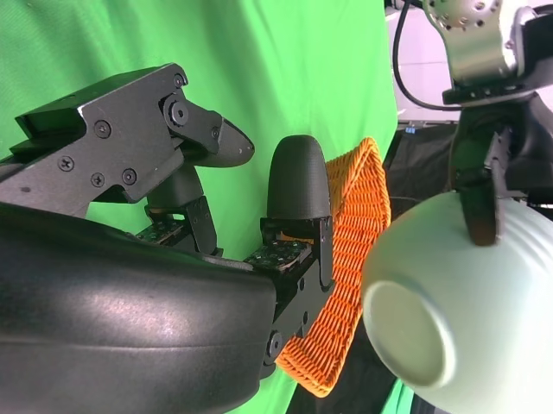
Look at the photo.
Farther one, the spot at pixel [120, 209] or the spot at pixel [299, 73]?

spot at pixel [299, 73]

In this picture, how far from the camera is the spot at pixel [451, 265]? Give it in cm. Number only.

24.0

How much further from the camera does the spot at pixel [383, 199] appear to be than the spot at pixel [113, 45]? Give it in cm. Number only.

28.6

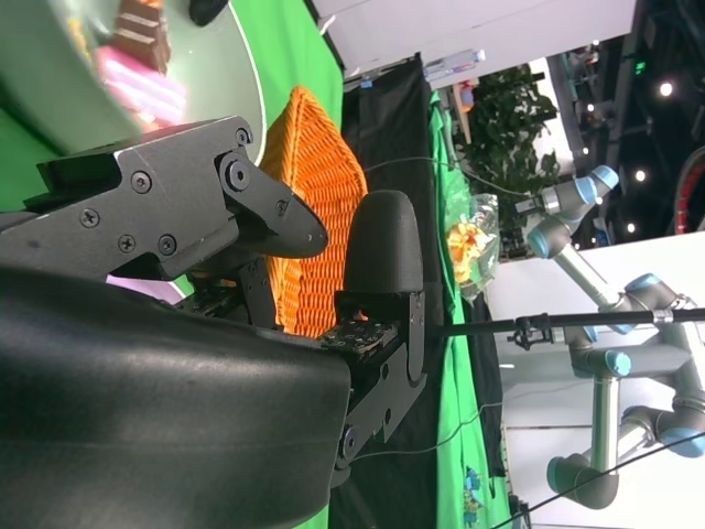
Farther one, the spot at pixel [610, 392] or the spot at pixel [641, 495]?

spot at pixel [641, 495]

In this picture, how far from the camera is the spot at pixel [585, 265]? Give it in cm. Number only.

160.3

How much further from the camera does the spot at pixel [606, 151] appear to be than the spot at pixel [172, 266]? Give it in cm. Number only.

568.9

